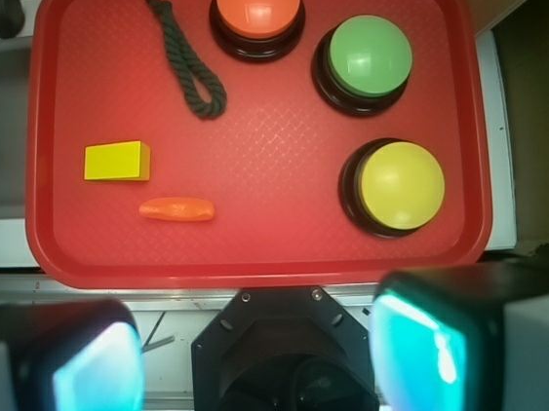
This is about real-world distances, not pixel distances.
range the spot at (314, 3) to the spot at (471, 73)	15.9 cm
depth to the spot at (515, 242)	30.9 cm
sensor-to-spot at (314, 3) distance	29.7 cm
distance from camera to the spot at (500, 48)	30.9 cm
